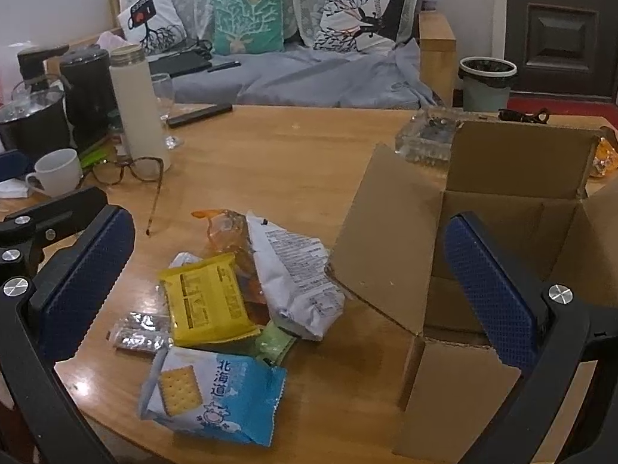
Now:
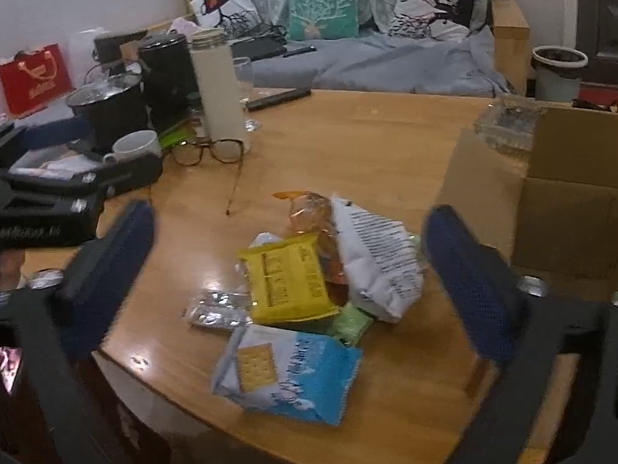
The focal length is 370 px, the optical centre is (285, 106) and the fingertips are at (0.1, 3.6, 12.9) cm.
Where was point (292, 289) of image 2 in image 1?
[212, 310]
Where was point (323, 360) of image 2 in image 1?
[246, 382]
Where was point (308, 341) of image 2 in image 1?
[229, 362]
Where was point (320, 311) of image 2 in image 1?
[240, 332]
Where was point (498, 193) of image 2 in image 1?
[416, 207]
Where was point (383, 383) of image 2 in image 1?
[312, 402]
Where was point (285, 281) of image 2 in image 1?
[204, 302]
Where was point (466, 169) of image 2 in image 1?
[379, 185]
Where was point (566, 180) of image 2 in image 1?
[488, 192]
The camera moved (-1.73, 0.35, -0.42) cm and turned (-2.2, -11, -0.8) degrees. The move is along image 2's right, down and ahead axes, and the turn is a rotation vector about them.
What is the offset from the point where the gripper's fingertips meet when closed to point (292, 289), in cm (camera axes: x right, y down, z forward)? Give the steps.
Match in image 1: (212, 310)
Lens distortion: too large to triangulate
Depth by eye ≈ 30.0 cm
Right of the camera ≈ 0.6 cm
Down from the camera ≈ 16.3 cm
Offset = (right, down, depth) − fingertips = (0.6, 16.3, 30.0) − (0.1, 3.6, 12.9) = (0.5, 12.7, 17.1) cm
If I closed now, would that point be between the fingertips? no
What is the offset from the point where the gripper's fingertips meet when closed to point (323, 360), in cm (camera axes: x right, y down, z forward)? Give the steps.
Match in image 1: (246, 382)
Lens distortion: too large to triangulate
Depth by eye ≈ 22.5 cm
Right of the camera ≈ 2.8 cm
Down from the camera ≈ 18.8 cm
Offset = (right, down, depth) − fingertips = (2.8, 18.8, 22.5) − (0.1, 3.6, 12.9) = (2.7, 15.2, 9.6) cm
If I closed now, would that point be between the fingertips? no
